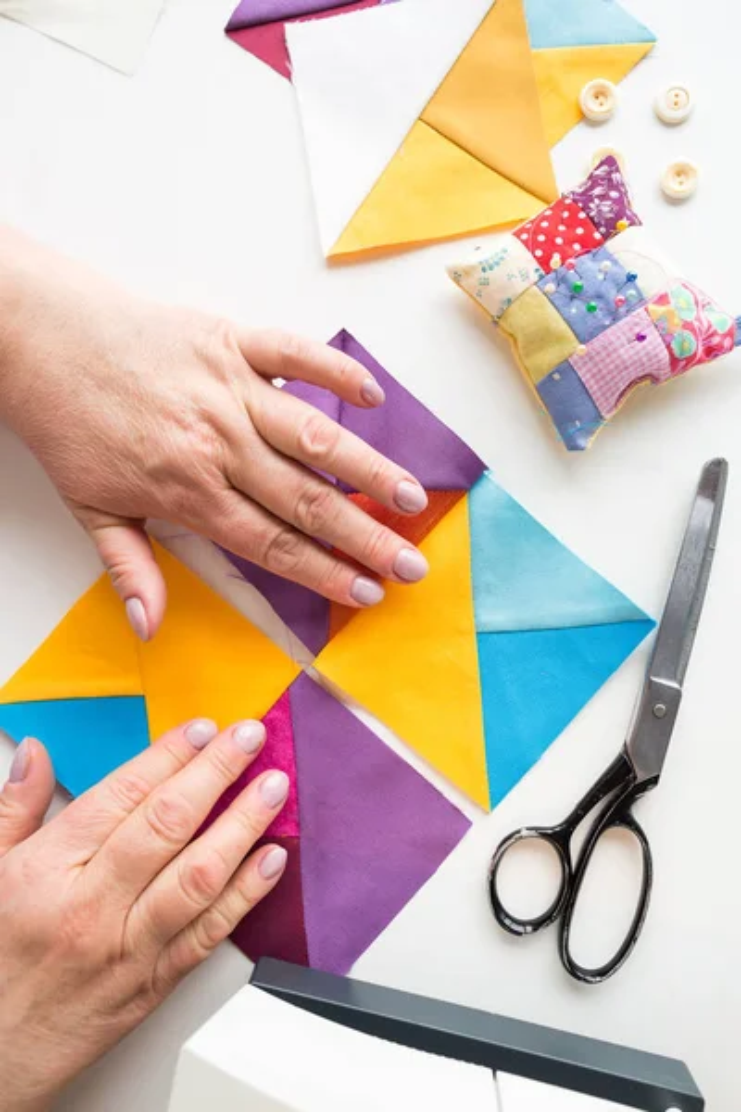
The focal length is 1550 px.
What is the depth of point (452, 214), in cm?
64.3
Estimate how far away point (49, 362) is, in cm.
61.1
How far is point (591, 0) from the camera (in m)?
0.644
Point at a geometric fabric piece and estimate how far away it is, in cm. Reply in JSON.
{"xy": [482, 651], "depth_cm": 63.2}
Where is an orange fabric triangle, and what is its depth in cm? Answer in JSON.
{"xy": [208, 658], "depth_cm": 63.7}
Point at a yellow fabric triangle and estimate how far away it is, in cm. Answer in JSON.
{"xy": [423, 658], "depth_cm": 63.2}
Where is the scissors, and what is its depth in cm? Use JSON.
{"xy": [634, 749], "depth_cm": 61.3}
